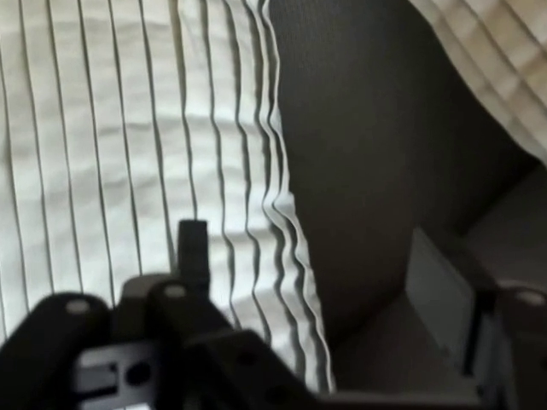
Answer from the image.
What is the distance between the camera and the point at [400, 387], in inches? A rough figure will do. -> 15 in
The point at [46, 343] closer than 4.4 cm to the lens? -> nope
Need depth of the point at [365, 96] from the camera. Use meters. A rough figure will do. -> 0.42 m
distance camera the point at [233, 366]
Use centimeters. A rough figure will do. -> 9 cm
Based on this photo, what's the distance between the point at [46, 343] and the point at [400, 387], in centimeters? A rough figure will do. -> 30 cm
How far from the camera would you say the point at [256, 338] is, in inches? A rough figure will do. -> 4 in
